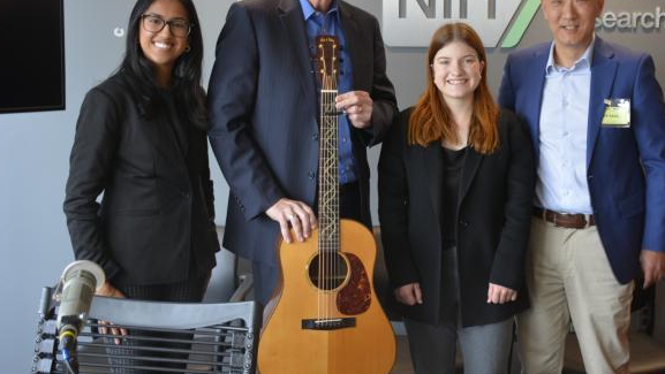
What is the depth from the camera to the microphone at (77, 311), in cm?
136.0
